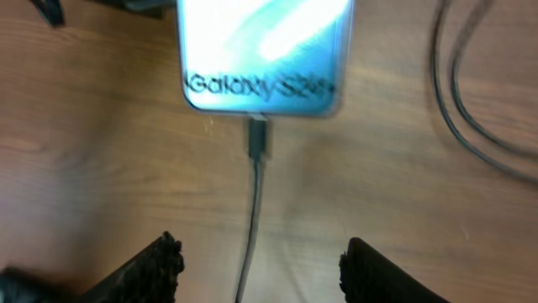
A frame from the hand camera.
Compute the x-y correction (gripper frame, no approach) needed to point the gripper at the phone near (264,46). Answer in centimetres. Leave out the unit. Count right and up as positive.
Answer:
-0.1, 6.3
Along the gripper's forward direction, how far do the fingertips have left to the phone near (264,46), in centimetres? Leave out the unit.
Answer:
5.5
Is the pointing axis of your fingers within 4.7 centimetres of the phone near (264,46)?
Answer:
no
